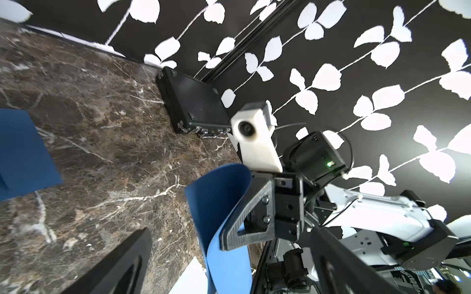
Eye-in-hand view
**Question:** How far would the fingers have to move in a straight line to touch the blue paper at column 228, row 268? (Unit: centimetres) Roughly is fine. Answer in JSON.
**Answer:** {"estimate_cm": 7}

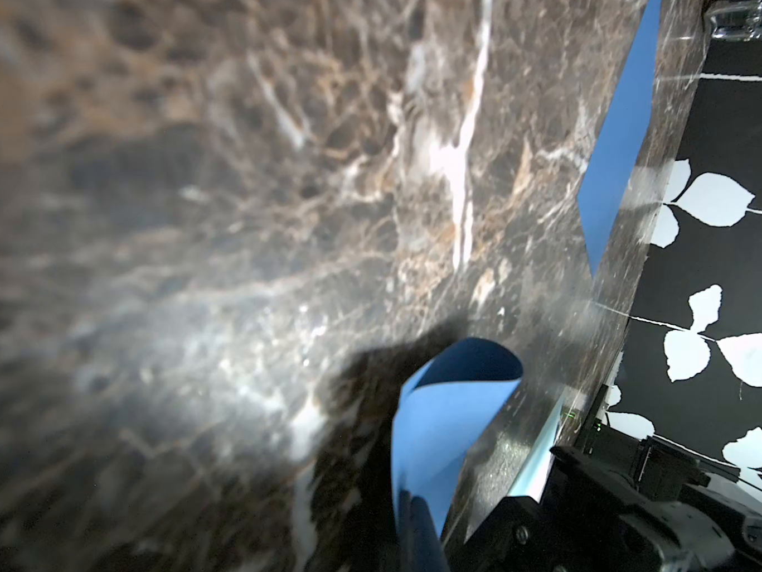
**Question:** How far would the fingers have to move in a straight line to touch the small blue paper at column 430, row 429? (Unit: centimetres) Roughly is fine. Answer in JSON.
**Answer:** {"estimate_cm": 2}

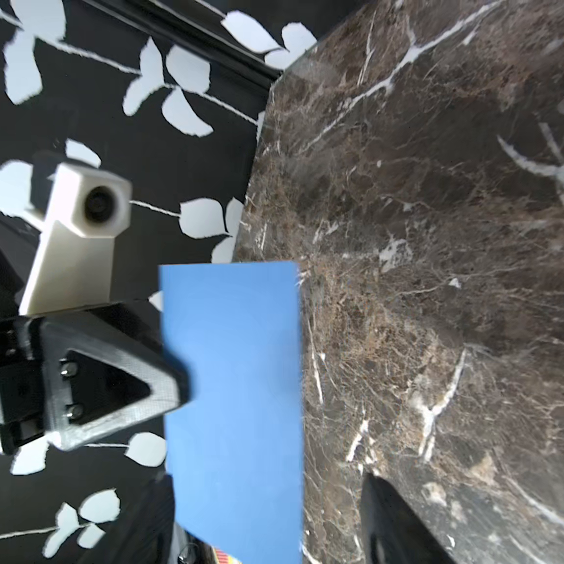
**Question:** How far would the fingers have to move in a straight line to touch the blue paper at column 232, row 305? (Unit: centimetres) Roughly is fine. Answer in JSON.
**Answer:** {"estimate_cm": 6}

